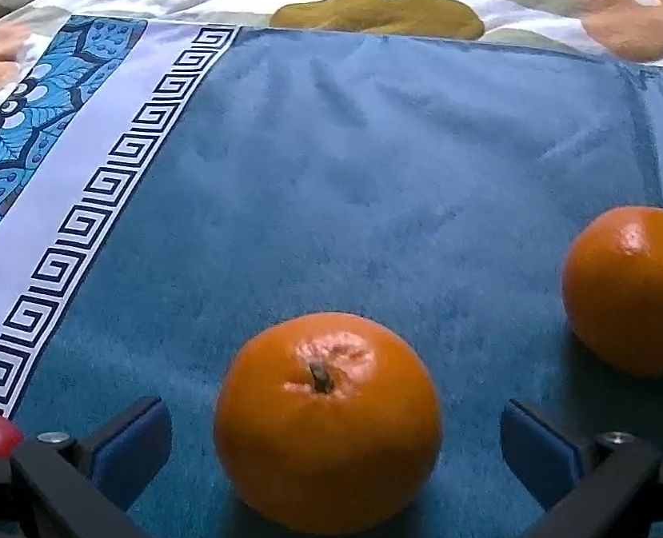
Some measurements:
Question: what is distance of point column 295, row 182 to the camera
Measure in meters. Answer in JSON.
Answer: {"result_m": 0.258}

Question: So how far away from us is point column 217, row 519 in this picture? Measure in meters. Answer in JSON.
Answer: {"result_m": 0.173}

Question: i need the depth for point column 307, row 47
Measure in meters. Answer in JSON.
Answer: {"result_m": 0.324}

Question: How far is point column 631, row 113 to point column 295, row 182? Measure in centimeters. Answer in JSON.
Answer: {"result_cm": 17.3}

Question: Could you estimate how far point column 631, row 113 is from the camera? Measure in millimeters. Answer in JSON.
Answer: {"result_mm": 269}

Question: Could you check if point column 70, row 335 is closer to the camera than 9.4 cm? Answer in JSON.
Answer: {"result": false}

